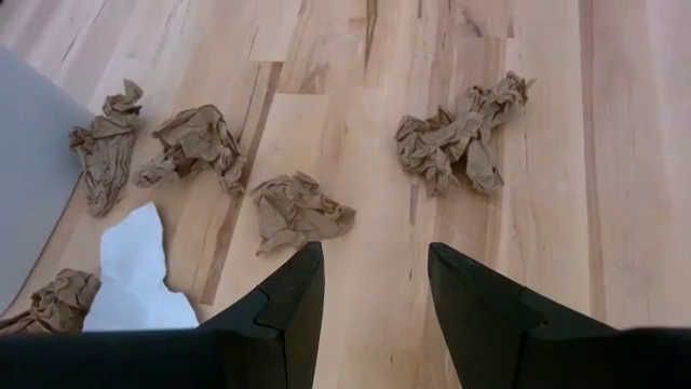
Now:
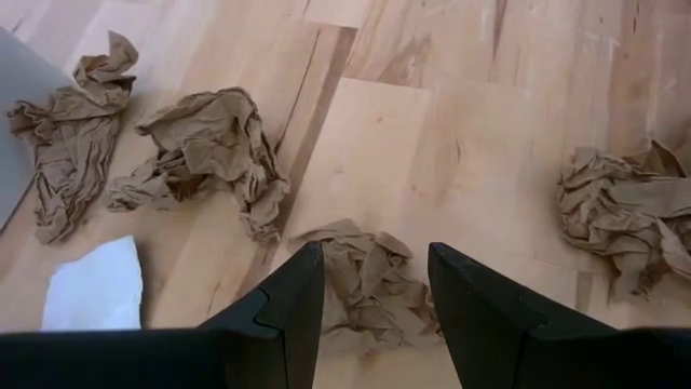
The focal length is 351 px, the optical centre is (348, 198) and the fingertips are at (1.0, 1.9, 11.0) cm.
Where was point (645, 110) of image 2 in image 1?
[448, 94]
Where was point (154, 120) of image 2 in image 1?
[163, 127]
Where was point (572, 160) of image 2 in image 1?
[399, 123]
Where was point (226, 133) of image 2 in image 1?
[205, 132]
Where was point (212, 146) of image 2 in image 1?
[197, 140]
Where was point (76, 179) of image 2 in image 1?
[110, 174]
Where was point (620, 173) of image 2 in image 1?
[423, 127]
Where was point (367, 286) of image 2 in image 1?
[296, 206]
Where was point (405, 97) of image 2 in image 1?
[314, 101]
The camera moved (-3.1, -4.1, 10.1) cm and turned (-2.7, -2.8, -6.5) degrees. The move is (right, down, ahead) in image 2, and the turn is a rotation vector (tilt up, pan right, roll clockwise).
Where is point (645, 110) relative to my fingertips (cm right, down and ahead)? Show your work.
In image 1: (448, 94)
Lens distortion: small
Corrected for the turn = (448, 94) rotated by (2.7, 2.8, 6.5) degrees = (481, 87)
Shift in x = 481 - 645 = -164 px
Pixels from centre = 481 - 348 = 133 px
Depth = (focal length * move right - pixels from centre * move ahead) / shift = (351 * (-3.1) - 133 * 10.1) / (-164) = (-1088.1 - 1343.3) / (-164) = -2431.4 / (-164) = 14.8 cm
Right of the camera ~ 12.7 cm
Down from the camera ~ -3.8 cm
Offset = (right, down, depth) - fingertips = (12.7, -3.8, 14.8) - (1.0, 1.9, 11.0) = (11.7, -5.7, 3.8) cm
Between the fingers? no
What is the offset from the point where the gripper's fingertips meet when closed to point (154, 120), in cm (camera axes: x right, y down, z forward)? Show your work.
In image 1: (163, 127)
Lens distortion: small
Corrected for the turn = (163, 127) rotated by (2.7, 2.8, 6.5) degrees = (192, 92)
Shift in x = 192 - 154 = 38 px
Pixels from centre = 192 - 348 = -156 px
Depth = (focal length * move right - pixels from centre * move ahead) / shift = (351 * (-3.1) - (-156) * 10.1) / 38 = (-1088.1 - (-1575.6)) / 38 = 487.5 / 38 = 12.8 cm
Right of the camera = (x - centre x) * depth / focal length = (154 - 348) * 12.8 / 351 = -7.1 cm
Down from the camera = (y - centre y) * depth / focal length = (120 - 198) * 12.8 / 351 = -2.8 cm
Offset = (right, down, depth) - fingertips = (-7.1, -2.8, 12.8) - (1.0, 1.9, 11.0) = (-8.1, -4.7, 1.8) cm
Between the fingers? no
